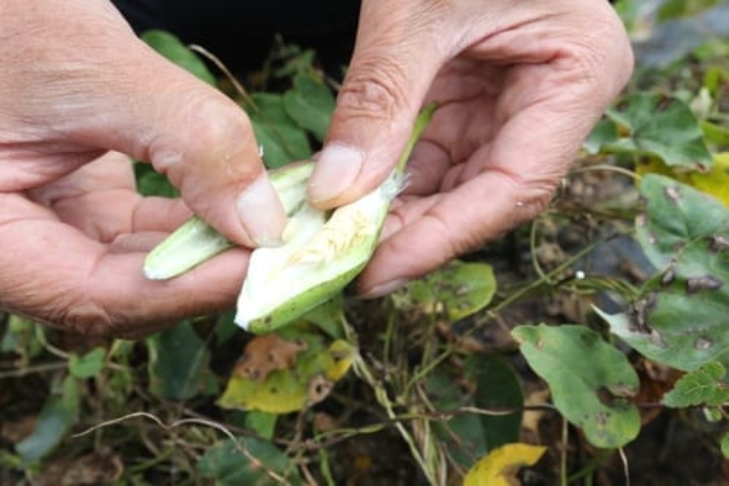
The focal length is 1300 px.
If you measured the cut vegetable at (302,248) with a tape, what would you get along its longest side (centimeters)? Answer in a sentence.
Answer: Tip to tip, the cut vegetable at (302,248) measures about 9.1 centimeters.
Can you tell how far the wilted leaf at (293,375) is from the camera (centimeters)? Answer in a sentence.
Answer: Relative to the camera, the wilted leaf at (293,375) sits at a depth of 41.0 centimeters.
Check the length of the wilted leaf at (293,375). Answer in centimeters. Answer in a sentence.
Answer: The true length of the wilted leaf at (293,375), not its pixel size, is 4.4 centimeters.
What is the Euclidean distance between the wilted leaf at (293,375) and the cut vegetable at (302,248) (centimeters)? Answer in a sentence.
Answer: Going straight from the wilted leaf at (293,375) to the cut vegetable at (302,248) covers 5.8 centimeters.
